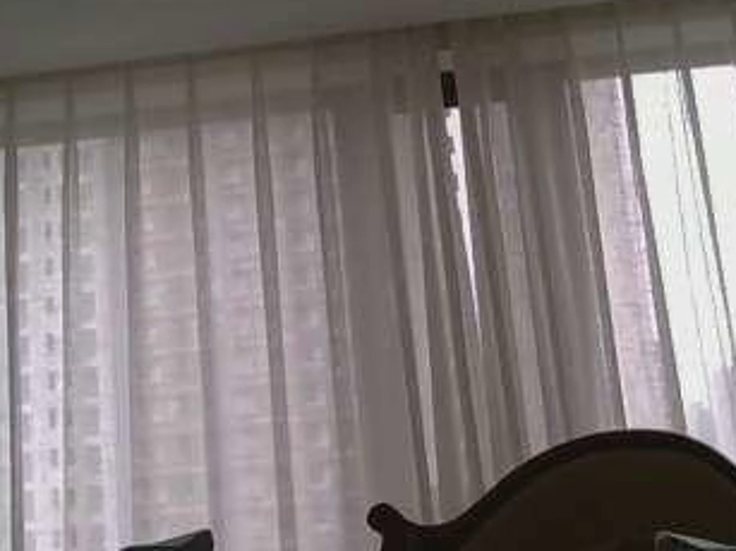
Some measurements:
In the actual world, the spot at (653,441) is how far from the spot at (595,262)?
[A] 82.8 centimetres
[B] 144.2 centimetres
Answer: [A]
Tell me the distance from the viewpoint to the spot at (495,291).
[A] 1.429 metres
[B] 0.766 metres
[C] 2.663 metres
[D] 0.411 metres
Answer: [C]
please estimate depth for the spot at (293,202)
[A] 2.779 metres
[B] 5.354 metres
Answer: [A]
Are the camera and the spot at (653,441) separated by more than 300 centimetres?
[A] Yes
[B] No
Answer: [B]
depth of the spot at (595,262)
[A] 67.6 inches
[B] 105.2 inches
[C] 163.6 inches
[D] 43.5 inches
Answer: [B]
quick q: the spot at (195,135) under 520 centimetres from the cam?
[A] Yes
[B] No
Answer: [A]
